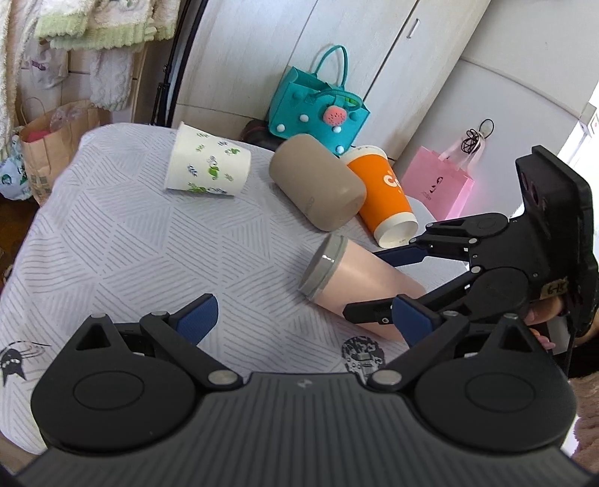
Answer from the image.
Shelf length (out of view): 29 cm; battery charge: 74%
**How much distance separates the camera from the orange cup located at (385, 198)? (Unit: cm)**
approximately 34.1 centimetres

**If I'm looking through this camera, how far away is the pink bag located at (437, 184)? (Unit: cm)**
approximately 98.4 centimetres

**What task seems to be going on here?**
A gripper seems to be picking up or handling a cup on a table.

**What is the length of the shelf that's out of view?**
29 cm

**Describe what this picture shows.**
Several cups lie on their sides on a cloth-covered table with black grippers around them, and bags and pale cabinets are in the background.

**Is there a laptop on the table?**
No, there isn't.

